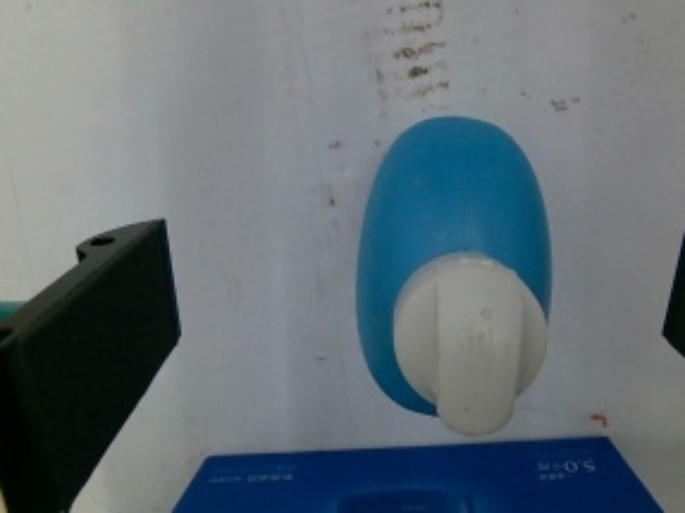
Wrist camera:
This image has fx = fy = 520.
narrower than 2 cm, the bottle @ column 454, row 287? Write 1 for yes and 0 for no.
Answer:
0
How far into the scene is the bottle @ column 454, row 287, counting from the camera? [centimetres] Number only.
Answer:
10.6
